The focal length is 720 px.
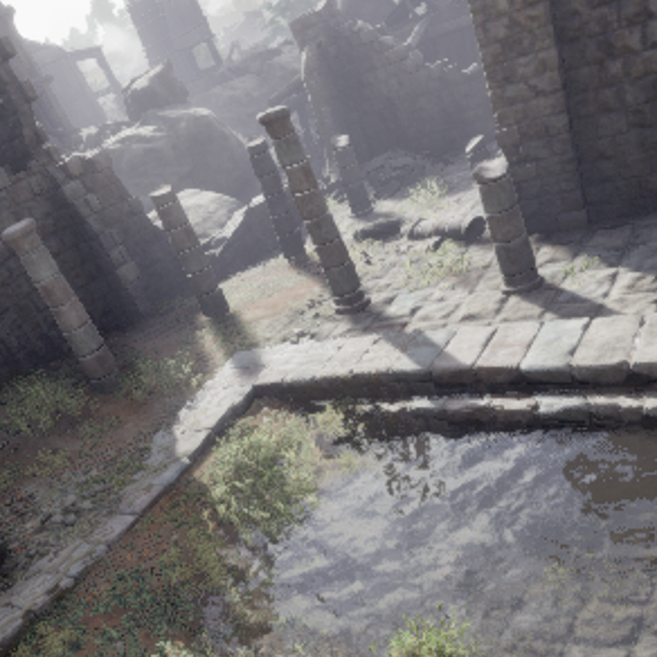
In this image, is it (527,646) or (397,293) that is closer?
(527,646)

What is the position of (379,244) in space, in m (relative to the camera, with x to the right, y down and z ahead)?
(1.26, -1.97, 18.51)

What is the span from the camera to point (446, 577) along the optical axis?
7.27m

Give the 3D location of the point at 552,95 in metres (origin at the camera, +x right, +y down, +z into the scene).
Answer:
(3.92, -3.96, 13.42)

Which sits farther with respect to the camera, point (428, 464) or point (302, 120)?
point (302, 120)

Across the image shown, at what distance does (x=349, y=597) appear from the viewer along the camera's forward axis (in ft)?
24.5

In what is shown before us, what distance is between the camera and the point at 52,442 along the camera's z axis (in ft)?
40.9

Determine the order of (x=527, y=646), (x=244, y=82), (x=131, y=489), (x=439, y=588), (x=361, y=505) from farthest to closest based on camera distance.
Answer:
1. (x=244, y=82)
2. (x=131, y=489)
3. (x=361, y=505)
4. (x=439, y=588)
5. (x=527, y=646)

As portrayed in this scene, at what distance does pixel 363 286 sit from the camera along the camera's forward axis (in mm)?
15788

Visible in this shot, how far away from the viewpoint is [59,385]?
13537 millimetres

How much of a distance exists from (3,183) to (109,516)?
8463mm

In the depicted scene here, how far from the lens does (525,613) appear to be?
647 centimetres

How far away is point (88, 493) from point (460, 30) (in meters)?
24.9

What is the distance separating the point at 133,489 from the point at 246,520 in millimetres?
2148

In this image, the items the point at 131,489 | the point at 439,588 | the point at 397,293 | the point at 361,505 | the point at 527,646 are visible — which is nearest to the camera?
the point at 527,646

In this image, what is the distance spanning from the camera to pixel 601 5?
1271 centimetres

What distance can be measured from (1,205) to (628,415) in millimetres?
12802

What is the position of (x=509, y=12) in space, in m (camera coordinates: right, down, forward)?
(3.05, -5.20, 13.10)

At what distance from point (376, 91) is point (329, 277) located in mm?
13439

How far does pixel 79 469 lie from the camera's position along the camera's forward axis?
11537 millimetres

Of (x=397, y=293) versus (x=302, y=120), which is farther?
(x=302, y=120)

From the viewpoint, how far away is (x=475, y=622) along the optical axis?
6569 millimetres

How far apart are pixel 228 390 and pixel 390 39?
16.8 metres
